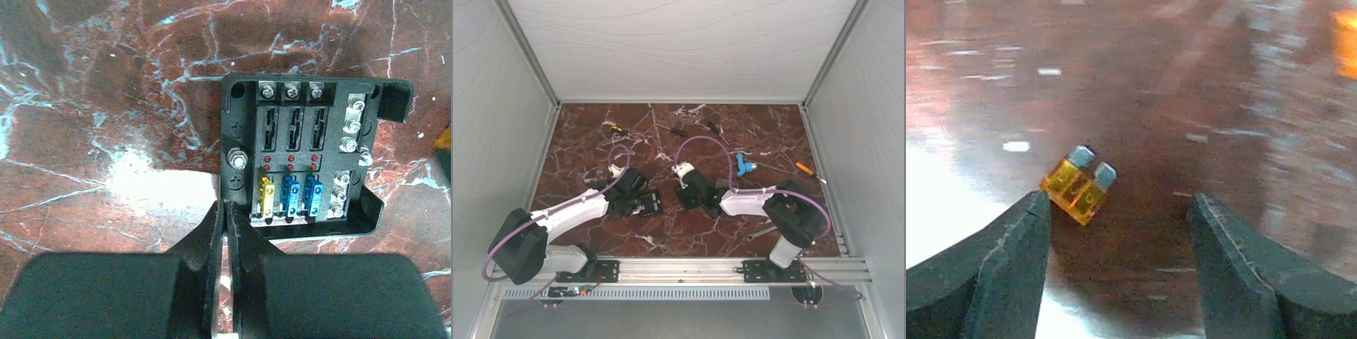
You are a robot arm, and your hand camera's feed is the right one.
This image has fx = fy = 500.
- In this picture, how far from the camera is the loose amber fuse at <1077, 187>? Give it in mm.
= 150
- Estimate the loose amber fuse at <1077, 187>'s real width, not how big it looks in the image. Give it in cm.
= 1.8
